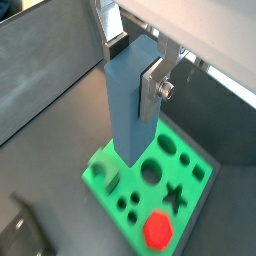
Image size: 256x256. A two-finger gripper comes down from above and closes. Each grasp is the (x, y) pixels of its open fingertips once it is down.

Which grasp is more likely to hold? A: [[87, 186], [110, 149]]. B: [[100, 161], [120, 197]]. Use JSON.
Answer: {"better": "A", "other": "finger_hits_object"}

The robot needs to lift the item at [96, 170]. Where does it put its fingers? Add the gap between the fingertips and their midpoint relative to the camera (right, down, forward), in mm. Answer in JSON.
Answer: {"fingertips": [[95, 181], [116, 157]], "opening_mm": 62, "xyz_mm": [-44, 71, 358]}

